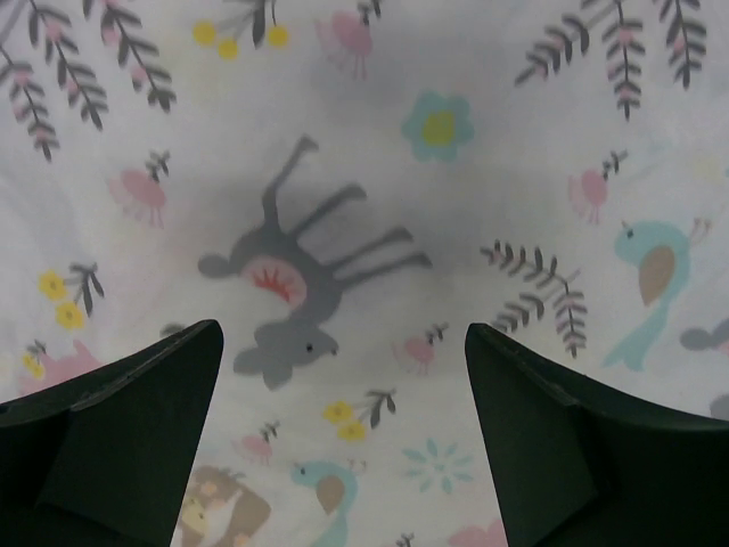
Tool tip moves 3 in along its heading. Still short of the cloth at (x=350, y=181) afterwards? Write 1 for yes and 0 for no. 0
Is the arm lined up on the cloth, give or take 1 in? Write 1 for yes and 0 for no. 1
